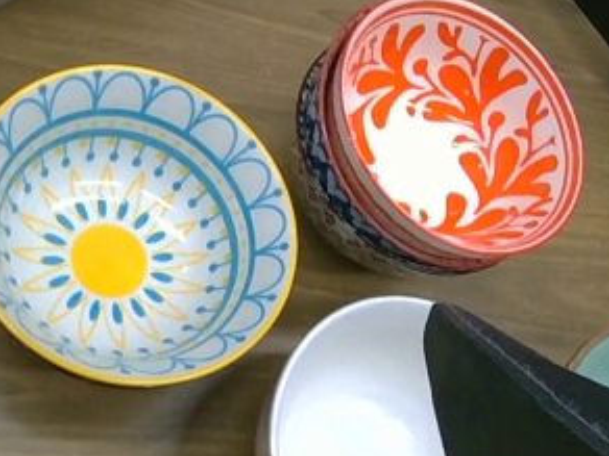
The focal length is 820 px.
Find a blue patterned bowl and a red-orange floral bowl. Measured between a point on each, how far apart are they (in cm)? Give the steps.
Blue patterned bowl: at (128, 230), depth ≈ 33.1 cm
Red-orange floral bowl: at (457, 130), depth ≈ 37.2 cm
Gap in the image plane ≈ 15.2 cm
Depth gap = 37.2 - 33.1 = 4.1 cm
Straight-line distance = √(gap in the image plane² + depth gap²) = √(15.2² + 4.1²) = 15.7 cm
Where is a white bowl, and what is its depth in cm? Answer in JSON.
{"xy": [351, 454], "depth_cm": 33.4}
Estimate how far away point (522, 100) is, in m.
0.358
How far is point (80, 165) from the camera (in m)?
0.326
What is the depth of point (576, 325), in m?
0.415
